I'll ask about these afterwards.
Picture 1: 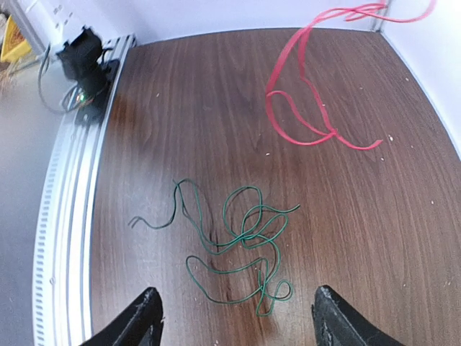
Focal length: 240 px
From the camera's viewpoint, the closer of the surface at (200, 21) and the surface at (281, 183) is the surface at (281, 183).
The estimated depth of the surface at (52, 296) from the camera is 28.2 centimeters.
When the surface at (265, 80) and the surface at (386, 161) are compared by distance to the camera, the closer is the surface at (386, 161).
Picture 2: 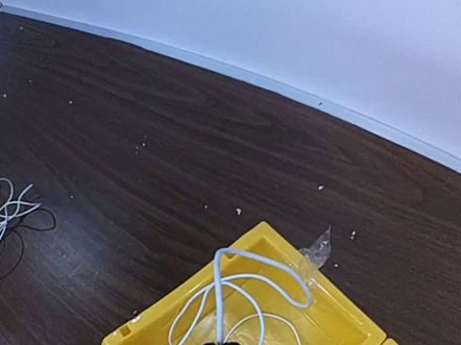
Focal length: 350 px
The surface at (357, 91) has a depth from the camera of 39.7 centimeters.
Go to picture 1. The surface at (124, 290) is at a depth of 29.3 centimeters.
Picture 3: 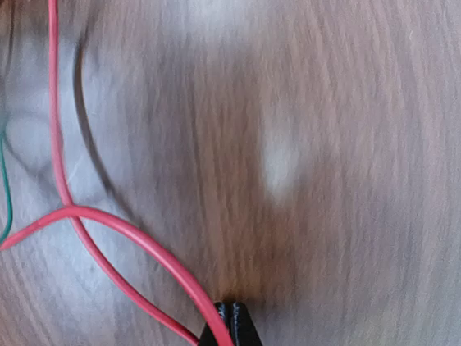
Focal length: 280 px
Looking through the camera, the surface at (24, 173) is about 8.7 centimeters away.
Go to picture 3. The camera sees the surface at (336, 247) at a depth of 9.4 centimeters.
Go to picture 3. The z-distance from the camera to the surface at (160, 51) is 8.5 centimeters.
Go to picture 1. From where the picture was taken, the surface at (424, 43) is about 41.6 centimeters away.
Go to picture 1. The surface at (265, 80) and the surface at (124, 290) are 43.8 centimeters apart.
